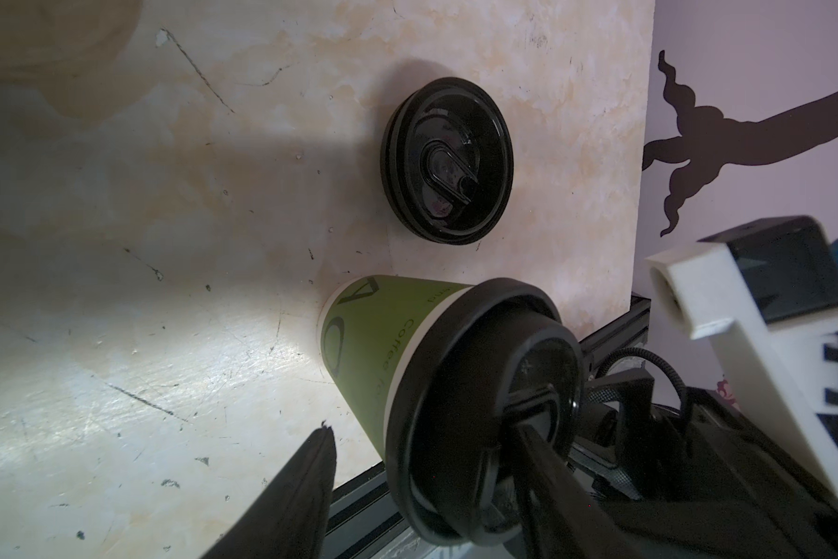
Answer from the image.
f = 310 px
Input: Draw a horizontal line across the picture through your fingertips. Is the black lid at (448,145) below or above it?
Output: In the picture, the black lid at (448,145) is above the fingertips.
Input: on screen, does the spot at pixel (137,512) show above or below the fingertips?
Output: In the photo, the spot at pixel (137,512) is below the fingertips.
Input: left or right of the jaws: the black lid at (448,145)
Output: Relative to the end effector, the black lid at (448,145) falls on the right.
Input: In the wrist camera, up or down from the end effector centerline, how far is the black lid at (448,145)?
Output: According to the wrist camera, the black lid at (448,145) sits relative to the claw's center line at 0.063 m up.
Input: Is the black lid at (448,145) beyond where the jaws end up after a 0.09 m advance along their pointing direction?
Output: yes
